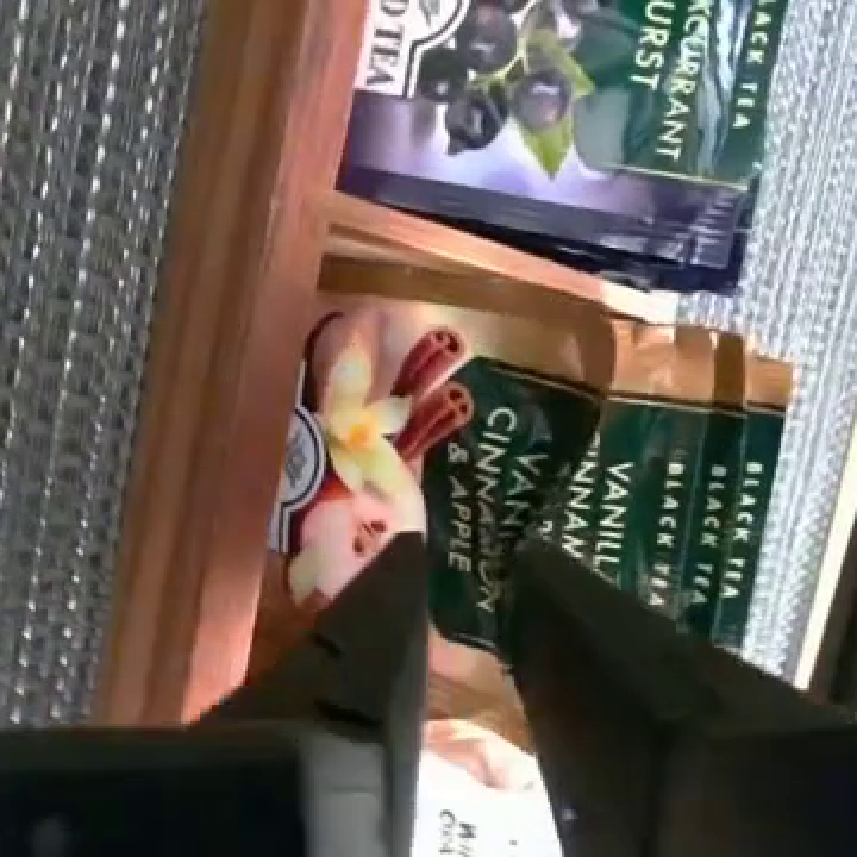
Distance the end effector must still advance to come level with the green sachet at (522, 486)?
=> 19 millimeters ahead.
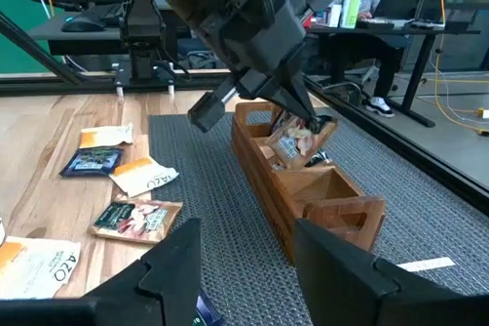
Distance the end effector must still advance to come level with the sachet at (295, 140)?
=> 238 millimeters ahead.
